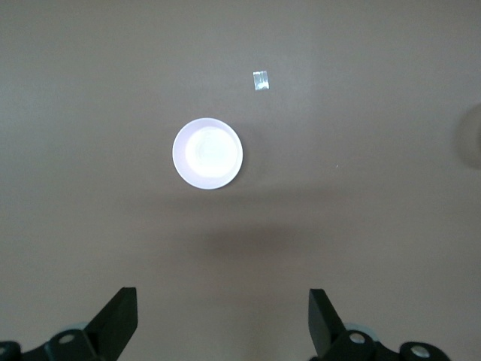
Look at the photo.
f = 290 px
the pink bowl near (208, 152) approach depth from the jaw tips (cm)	37.7
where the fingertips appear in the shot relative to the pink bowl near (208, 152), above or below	below
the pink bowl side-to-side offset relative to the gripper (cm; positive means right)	-5.3
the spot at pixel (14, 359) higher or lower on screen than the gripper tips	lower
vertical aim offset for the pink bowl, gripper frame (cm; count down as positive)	-8.7
